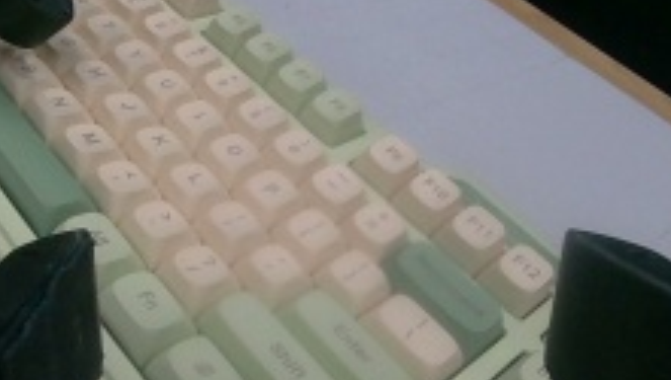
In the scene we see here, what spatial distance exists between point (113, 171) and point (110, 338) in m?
0.05

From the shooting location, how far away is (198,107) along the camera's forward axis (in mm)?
221

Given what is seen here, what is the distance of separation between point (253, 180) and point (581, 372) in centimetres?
12.7

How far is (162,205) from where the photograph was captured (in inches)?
7.26

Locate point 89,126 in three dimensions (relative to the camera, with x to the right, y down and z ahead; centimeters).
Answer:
(-7.6, -2.0, 19.9)

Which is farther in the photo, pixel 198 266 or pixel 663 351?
pixel 198 266

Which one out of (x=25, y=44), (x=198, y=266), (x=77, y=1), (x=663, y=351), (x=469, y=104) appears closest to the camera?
(x=663, y=351)

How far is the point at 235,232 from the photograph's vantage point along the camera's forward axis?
0.18m

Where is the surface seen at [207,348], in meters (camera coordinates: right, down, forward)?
(-0.031, 0.038, 0.155)

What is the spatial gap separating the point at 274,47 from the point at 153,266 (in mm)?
112

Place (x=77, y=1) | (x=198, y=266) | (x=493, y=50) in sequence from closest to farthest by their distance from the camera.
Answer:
(x=198, y=266) < (x=77, y=1) < (x=493, y=50)

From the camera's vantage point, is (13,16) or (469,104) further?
(469,104)

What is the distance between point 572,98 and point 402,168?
0.22 m

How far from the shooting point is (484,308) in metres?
0.19

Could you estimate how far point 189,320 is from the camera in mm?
161

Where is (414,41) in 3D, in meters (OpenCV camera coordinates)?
(0.044, -0.084, 0.394)

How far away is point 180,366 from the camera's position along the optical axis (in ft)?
0.49

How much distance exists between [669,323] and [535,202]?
23.4 centimetres

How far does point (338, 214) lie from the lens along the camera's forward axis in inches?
8.04

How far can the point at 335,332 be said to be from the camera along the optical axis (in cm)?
17.0

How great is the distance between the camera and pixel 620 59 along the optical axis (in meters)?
1.76

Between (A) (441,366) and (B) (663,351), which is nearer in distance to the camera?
(B) (663,351)
